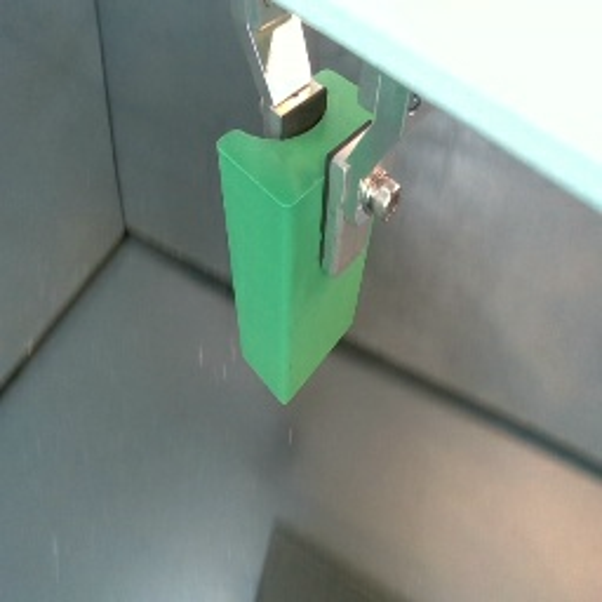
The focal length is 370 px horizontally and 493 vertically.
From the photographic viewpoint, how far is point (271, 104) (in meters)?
0.135

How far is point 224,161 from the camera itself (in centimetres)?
13.5

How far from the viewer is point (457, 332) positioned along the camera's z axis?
0.261 meters

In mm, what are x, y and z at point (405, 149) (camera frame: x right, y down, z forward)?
(80, -83, 264)

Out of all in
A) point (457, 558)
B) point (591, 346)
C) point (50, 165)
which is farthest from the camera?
point (50, 165)

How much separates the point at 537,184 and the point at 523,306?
62 millimetres

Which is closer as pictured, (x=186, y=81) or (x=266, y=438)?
(x=266, y=438)

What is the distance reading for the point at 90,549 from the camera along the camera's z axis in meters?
0.213

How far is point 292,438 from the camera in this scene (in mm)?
251

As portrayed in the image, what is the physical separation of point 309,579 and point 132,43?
33.4 centimetres

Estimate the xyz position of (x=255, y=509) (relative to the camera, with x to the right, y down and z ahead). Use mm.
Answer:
(-24, 96, 228)

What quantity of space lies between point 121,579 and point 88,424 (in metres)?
0.082

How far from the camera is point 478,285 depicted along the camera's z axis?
0.256 meters

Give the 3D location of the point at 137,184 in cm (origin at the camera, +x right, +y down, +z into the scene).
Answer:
(-13.8, -7.9, 32.3)

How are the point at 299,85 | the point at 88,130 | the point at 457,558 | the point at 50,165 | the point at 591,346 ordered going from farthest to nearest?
the point at 88,130
the point at 50,165
the point at 591,346
the point at 457,558
the point at 299,85

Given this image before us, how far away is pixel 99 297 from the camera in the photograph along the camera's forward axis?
11.82 inches

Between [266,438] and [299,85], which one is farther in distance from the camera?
[266,438]

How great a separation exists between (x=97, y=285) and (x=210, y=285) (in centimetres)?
9.4

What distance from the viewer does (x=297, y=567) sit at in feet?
0.611

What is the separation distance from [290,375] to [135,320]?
6.34 inches

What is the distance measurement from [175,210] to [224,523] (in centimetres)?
19.3

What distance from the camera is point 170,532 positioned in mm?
219

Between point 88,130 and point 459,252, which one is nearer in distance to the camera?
point 459,252
